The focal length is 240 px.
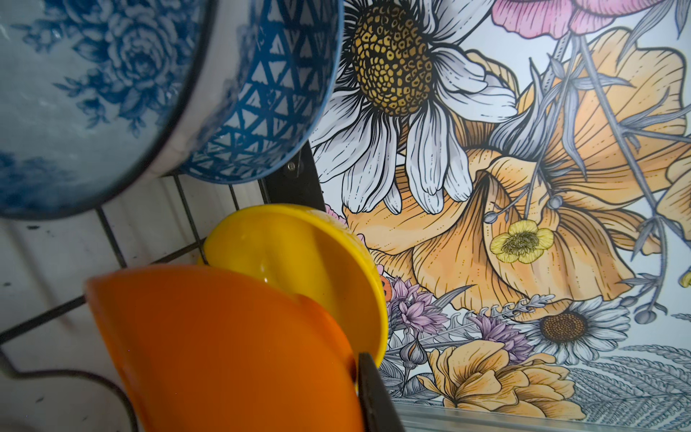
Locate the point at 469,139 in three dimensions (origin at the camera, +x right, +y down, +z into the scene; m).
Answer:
(0.146, -0.093, 0.269)

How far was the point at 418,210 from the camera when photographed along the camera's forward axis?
0.319m

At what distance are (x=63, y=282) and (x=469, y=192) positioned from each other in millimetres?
335

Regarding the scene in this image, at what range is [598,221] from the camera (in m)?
0.272

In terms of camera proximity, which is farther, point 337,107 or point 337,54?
point 337,107

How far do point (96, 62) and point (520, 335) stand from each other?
0.493 meters

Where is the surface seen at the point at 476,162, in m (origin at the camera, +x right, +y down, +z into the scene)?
(0.159, -0.071, 0.277)

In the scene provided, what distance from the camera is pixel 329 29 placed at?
9.3 cm

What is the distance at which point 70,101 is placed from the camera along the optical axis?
0.281ft

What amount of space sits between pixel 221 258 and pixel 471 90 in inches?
10.93

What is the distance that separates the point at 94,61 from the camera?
0.088 metres

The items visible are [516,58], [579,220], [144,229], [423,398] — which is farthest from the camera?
[423,398]

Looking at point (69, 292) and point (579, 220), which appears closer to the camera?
point (69, 292)

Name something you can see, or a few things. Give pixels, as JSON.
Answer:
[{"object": "orange bowl", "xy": [224, 347]}, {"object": "yellow bowl", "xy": [299, 254]}]

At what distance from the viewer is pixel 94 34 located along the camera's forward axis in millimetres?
87

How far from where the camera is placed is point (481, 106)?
0.254 meters

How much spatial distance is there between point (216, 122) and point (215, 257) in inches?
3.65

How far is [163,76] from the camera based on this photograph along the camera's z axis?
0.089 metres
